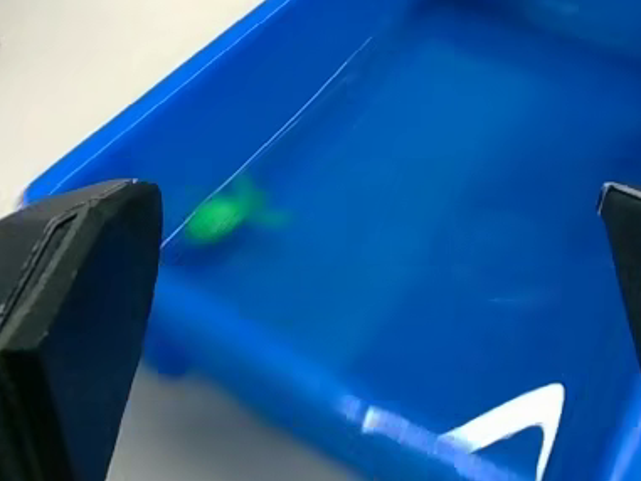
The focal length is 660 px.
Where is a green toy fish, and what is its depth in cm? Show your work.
Location: (236, 206)
Edge pixels: (185, 224), (264, 199)
Size in the image = sqrt((264 - 185)**2 + (224 - 199)**2) = 83 px
True size ~ 3.6 cm
Depth = focal length * true size / size in the image = 660 * 3.6 / 83 = 28.6 cm
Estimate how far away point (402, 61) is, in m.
0.353
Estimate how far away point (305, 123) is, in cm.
31.7
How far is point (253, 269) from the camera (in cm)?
26.9
